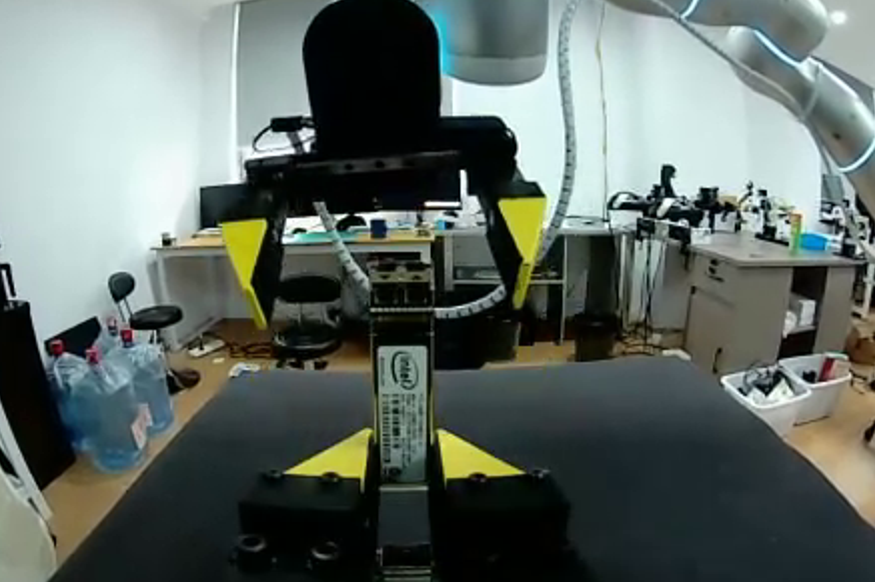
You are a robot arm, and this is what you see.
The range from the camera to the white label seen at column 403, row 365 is 5 inches.
